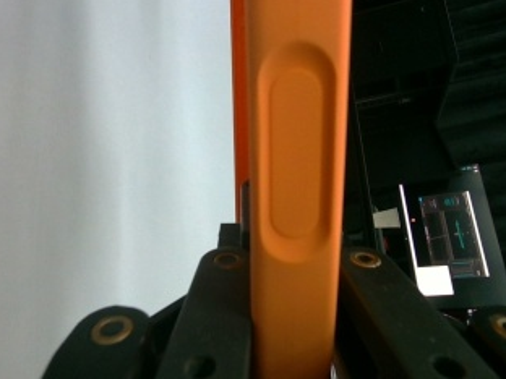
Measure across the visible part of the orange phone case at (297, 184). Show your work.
Real span ≈ 1.3 cm
Endpoints: (252, 184), (343, 184)
Span in the image = 343 − 252 = 91 px
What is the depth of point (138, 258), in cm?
19.7
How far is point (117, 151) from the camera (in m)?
0.195
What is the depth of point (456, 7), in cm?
220.3
